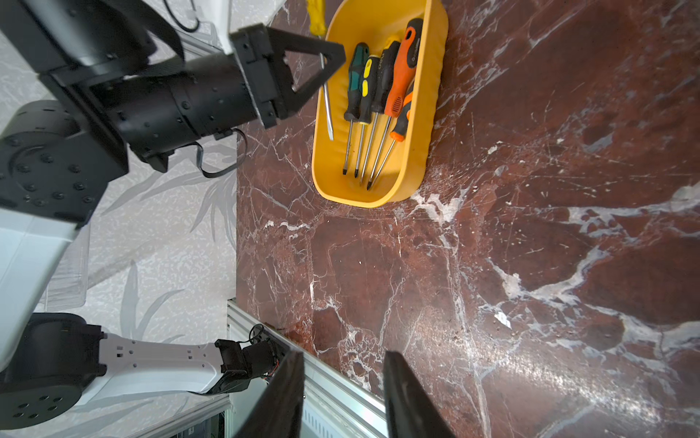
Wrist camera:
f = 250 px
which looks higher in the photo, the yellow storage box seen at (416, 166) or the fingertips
The yellow storage box seen at (416, 166)
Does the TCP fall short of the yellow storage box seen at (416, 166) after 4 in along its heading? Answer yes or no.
Yes
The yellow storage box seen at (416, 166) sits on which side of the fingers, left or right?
Right
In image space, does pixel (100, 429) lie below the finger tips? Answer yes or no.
Yes
